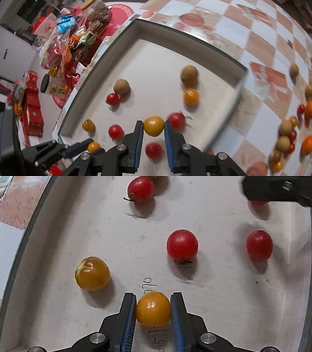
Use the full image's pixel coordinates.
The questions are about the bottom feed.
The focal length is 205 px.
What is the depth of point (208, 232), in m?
0.154
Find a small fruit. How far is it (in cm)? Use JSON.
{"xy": [153, 309], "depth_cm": 11.2}
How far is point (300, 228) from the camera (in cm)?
15.0
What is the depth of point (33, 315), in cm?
12.8
